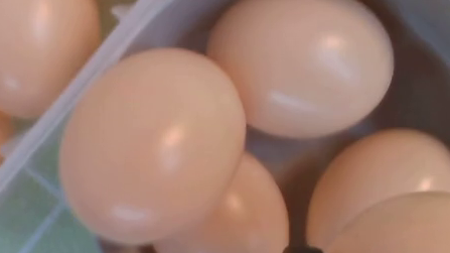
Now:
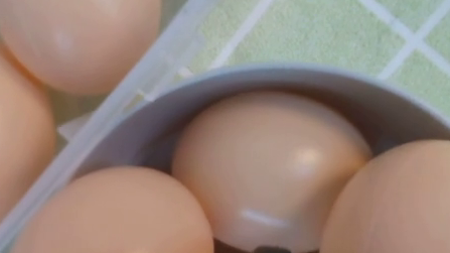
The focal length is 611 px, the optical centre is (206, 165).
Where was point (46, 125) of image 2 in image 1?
[93, 17]
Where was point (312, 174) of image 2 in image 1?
[338, 59]
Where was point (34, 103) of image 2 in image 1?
out of view
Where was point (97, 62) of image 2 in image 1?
out of view
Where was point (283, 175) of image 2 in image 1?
[311, 60]
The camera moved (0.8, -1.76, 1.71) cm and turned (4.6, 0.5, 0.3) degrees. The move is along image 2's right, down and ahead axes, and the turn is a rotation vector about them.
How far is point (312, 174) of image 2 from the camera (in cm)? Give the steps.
Match in image 1: (338, 59)
Lens distortion: small
Without the rotation = (338, 59) rotated by (-4.6, -0.5, -0.3) degrees = (331, 108)
Disparity in y = 108 - 174 = -66 px
Pixels from centre = 108 - 165 = -57 px
Depth = (focal length * move down - pixels from centre * move ahead) / disparity = (611 * (-1.76) - (-57) * 1.71) / (-66) = (-1075.36 - (-97.47)) / (-66) = -977.89 / (-66) = 14.8 cm
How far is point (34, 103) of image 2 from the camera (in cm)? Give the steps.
Match in image 1: out of view, so can't triangulate
Estimated depth ≈ 16.8 cm
